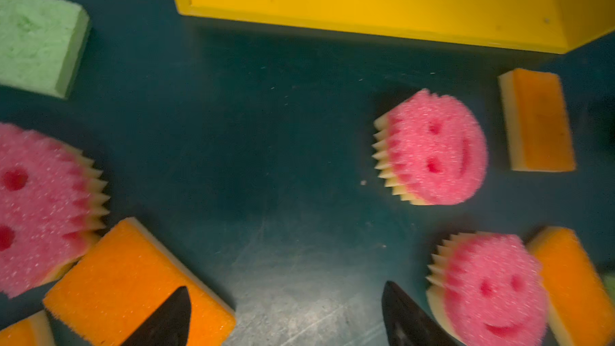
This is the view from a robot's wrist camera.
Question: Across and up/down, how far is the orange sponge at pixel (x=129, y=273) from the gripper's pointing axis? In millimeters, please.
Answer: Left 110 mm and down 51 mm

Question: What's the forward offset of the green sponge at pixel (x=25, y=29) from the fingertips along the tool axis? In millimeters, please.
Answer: 139 mm

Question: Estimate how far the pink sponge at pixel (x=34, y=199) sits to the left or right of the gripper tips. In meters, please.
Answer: Left 0.159 m

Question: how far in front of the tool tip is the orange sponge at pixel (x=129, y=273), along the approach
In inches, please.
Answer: 2.1 in

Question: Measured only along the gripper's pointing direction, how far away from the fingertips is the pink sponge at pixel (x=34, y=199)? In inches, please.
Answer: 2.5 in

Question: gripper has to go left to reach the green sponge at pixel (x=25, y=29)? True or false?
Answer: True

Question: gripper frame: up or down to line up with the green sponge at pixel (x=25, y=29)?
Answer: Up

